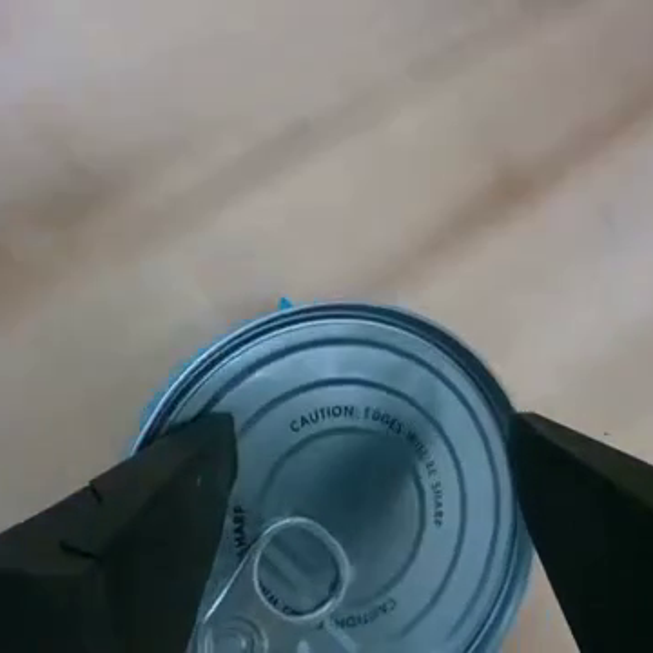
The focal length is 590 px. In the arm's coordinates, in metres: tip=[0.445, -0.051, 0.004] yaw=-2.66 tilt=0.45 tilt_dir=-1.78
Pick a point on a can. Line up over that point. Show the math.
Can: pixel (341, 461)
Going straight down, the gripper lands at: (367, 432)
Error right in the image ≈ -0.005 m
Error up in the image ≈ -0.006 m
Image right, in the arm's axes = (cos(yaw), sin(yaw)) = (cos(-2.66), sin(-2.66)) = (-0.886, -0.463)
Image up, in the arm's axes = (-sin(yaw), cos(yaw)) = (0.463, -0.886)
Move = error right × image right + error up × image up = -0.005 × (-0.886, -0.463) + (-0.006) × (0.463, -0.886) = (0.002, 0.008) m
New position = tip + move = (0.445, -0.051) + (0.002, 0.008) = (0.447, -0.043) m
Distance to move = √(0.002² + 0.008²) = 0.008 m
Already lined up (within 0.02 m)? 0.008 < 0.02, so yes
